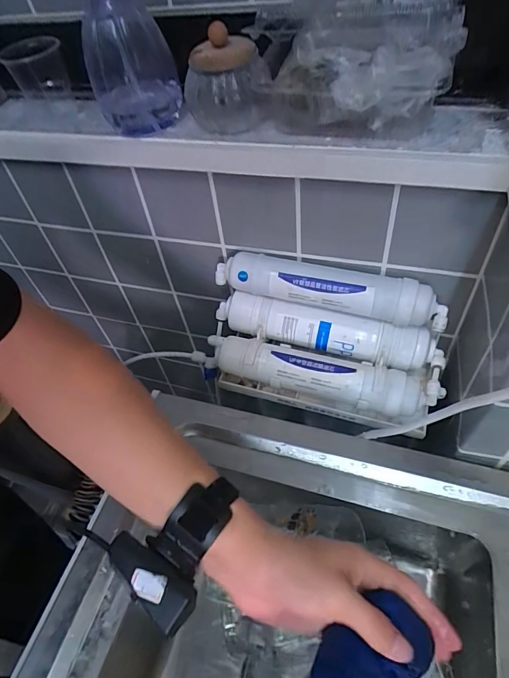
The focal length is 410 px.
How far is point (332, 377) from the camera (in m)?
0.450
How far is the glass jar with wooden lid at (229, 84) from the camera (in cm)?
39.6
